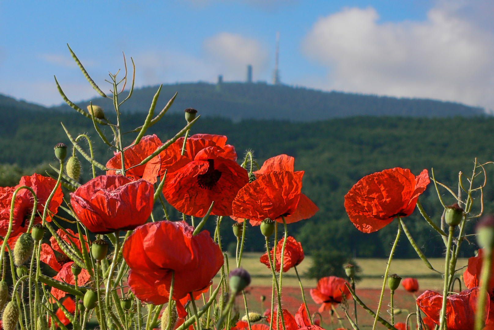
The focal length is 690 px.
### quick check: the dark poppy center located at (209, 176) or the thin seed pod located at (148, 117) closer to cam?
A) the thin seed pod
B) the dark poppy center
A) the thin seed pod

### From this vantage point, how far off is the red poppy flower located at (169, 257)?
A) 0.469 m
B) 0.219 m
A) 0.469 m

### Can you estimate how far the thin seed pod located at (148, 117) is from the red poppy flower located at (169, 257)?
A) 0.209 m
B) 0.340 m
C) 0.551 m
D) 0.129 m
D) 0.129 m

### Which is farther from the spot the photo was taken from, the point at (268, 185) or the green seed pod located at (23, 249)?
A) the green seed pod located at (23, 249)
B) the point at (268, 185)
B) the point at (268, 185)

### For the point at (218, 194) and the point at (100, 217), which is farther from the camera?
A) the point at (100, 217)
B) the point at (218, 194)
B) the point at (218, 194)

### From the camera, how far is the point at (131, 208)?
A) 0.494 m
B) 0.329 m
A) 0.494 m

